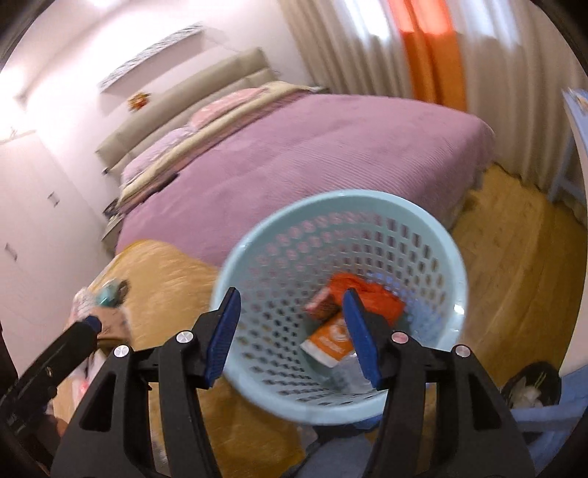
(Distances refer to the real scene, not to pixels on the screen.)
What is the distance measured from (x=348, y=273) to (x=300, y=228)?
0.374 feet

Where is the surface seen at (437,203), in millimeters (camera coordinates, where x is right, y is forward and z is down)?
(447, 601, -112)

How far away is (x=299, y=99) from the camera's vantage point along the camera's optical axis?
154.4cm

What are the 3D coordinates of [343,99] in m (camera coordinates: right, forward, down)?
(0.306, 1.189, -0.867)

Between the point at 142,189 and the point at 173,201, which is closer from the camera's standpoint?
the point at 173,201

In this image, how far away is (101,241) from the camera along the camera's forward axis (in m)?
1.68

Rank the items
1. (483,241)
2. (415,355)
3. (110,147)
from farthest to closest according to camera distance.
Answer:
(110,147) > (483,241) > (415,355)

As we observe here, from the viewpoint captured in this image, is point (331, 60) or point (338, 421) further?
point (331, 60)

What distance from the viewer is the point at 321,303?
0.35 m

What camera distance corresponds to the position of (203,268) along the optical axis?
30.6 centimetres

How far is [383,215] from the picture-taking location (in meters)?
0.28

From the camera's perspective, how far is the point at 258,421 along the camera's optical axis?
0.18 m

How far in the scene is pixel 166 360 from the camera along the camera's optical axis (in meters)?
0.06

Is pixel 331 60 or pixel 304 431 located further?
pixel 331 60

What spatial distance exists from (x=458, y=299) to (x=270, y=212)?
0.54 meters

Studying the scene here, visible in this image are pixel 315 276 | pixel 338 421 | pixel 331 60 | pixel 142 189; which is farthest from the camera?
pixel 331 60

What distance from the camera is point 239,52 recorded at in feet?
5.64

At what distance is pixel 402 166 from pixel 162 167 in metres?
1.48

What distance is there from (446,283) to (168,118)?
2.28m

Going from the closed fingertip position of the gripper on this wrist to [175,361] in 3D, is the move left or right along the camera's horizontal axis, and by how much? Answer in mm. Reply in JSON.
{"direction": "left", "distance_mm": 42}

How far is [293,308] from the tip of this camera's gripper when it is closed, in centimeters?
24.6

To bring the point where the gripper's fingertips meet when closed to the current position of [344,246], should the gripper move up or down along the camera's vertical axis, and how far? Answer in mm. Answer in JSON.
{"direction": "up", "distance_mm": 26}

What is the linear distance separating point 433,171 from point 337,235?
44.8 cm

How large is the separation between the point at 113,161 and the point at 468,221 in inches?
108.71

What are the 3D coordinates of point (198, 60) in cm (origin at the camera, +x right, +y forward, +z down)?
(-95.8, 158.2, -178.9)

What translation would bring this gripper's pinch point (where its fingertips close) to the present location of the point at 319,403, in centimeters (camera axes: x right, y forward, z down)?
(2.0, 2.2, 9.9)

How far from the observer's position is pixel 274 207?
64.2 cm
